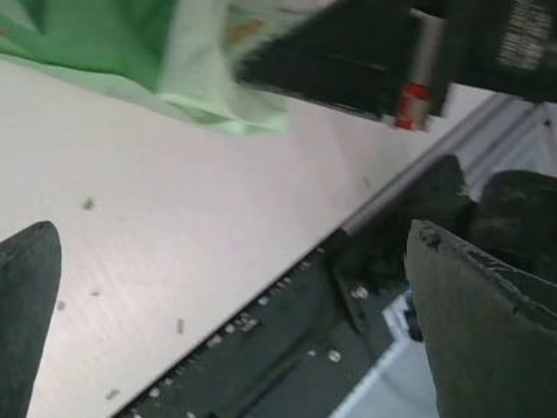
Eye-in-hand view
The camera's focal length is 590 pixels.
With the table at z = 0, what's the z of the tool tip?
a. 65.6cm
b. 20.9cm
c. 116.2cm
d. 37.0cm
b. 20.9cm
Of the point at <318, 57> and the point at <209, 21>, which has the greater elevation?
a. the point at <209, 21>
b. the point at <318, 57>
b. the point at <318, 57>
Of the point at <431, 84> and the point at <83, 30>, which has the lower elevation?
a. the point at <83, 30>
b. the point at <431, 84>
a. the point at <83, 30>
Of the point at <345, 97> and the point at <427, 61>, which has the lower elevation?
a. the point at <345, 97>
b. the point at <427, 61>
a. the point at <345, 97>
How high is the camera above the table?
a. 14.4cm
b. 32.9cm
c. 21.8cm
b. 32.9cm
